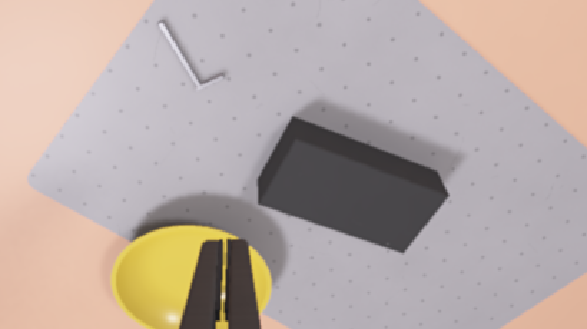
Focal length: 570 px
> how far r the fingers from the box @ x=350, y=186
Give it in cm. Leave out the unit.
15.5
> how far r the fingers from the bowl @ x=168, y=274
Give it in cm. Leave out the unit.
21.9
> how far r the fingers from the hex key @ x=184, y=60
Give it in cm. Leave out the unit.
14.6
